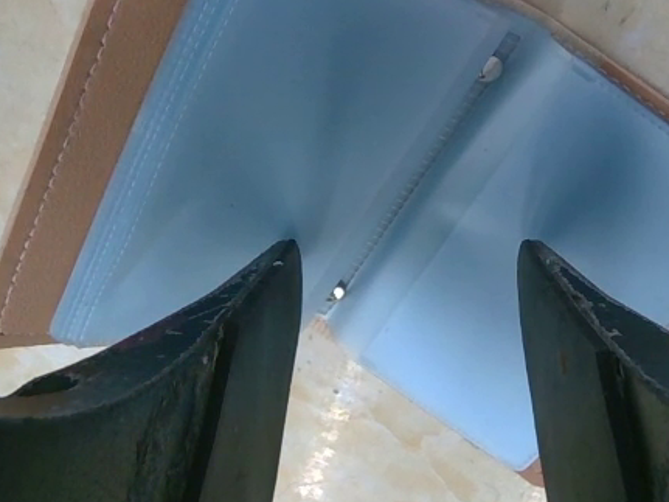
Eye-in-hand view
[INFO] distance from fingertips to the wallet at column 323, row 97 (inches): 2
